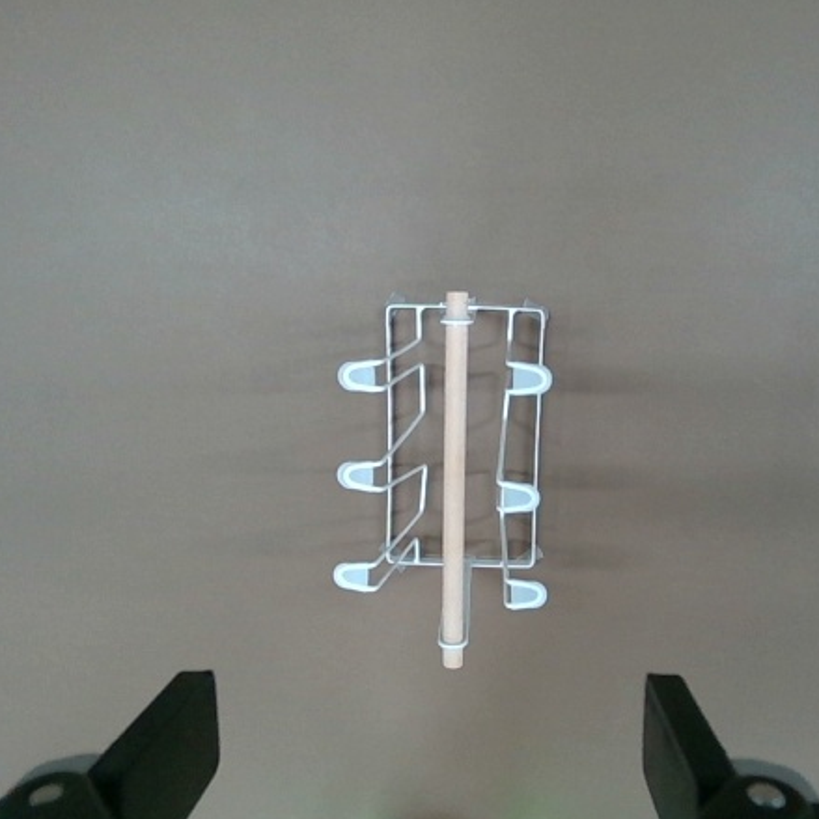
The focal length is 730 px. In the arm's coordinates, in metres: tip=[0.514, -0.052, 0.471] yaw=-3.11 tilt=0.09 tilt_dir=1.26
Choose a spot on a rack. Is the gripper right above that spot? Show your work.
Rack: at (517, 506)
Spot straight below the gripper: (480, 422)
Offset right in the image ≈ 0.028 m
Offset up in the image ≈ -0.034 m
Image right, in the arm's axes = (cos(yaw), sin(yaw)) = (cos(-3.11), sin(-3.11)) = (-1.000, -0.032)
Image up, in the arm's axes = (-sin(yaw), cos(yaw)) = (0.032, -1.000)
Move = offset right × image right + offset up × image up = 0.028 × (-1.000, -0.032) + (-0.034) × (0.032, -1.000) = (-0.029, 0.033) m
Target = tip + move = (0.514, -0.052) + (-0.029, 0.033) = (0.485, -0.019) m
Length of the move = √((-0.029)² + 0.033²) = 0.044 m
Lined up (within 0.02 m)? 0.044 ≥ 0.02, so no
